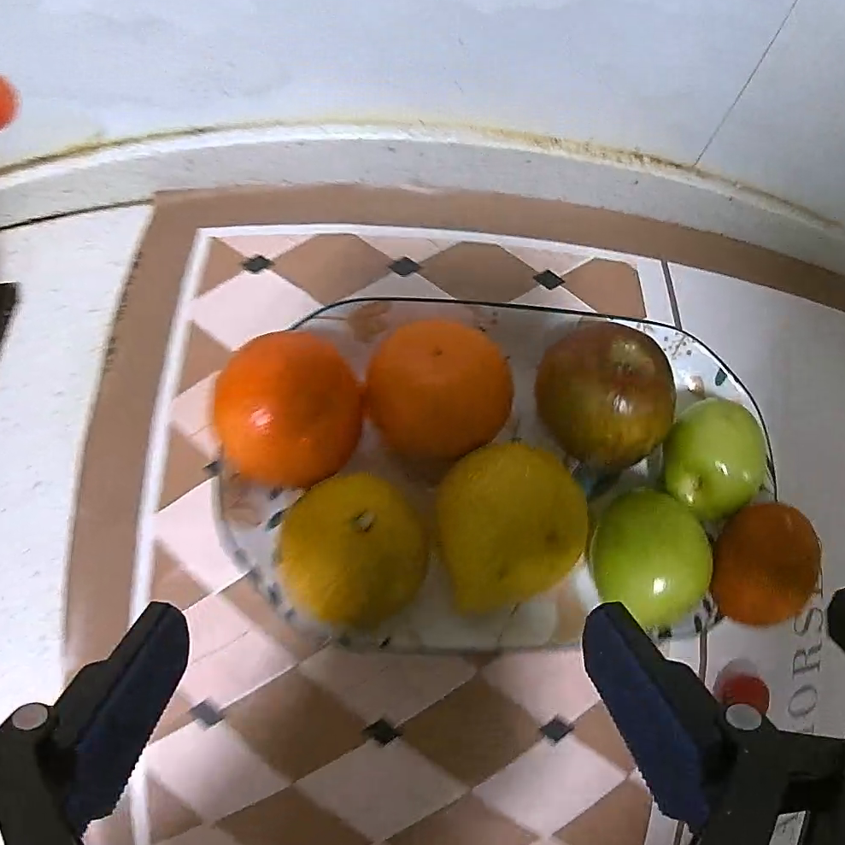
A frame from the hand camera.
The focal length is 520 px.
Considering only width, is the small orange at x=286, y=396 too wide to pass between fingers opened to 100 mm?
A. No
B. Yes

A

For the lemon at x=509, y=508, the stationary target, which direction must the green apple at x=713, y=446 be moved horizontally in the image?
A. left
B. right

A

Which 3D move takes the green apple at x=713, y=446 to the small orange at x=286, y=396, stated as camera left/right, up/down and forward/back distances?
A. left: 175 mm, then up: 17 mm, then back: 4 mm
B. right: 175 mm, then up: 17 mm, then back: 4 mm

A

Is the lemon narrow enough for a 30 mm grip?
A. Yes
B. No

B

